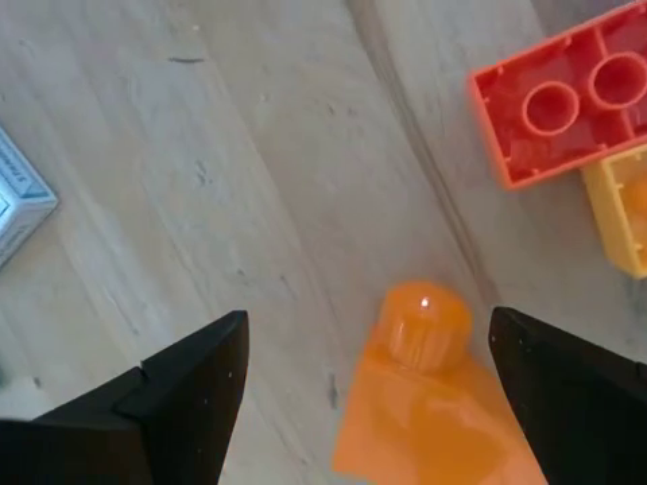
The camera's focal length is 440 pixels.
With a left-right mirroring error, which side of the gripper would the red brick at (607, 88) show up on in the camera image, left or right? left
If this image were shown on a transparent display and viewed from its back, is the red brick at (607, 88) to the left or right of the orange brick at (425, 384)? left
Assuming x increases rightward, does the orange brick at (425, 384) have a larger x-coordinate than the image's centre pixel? yes
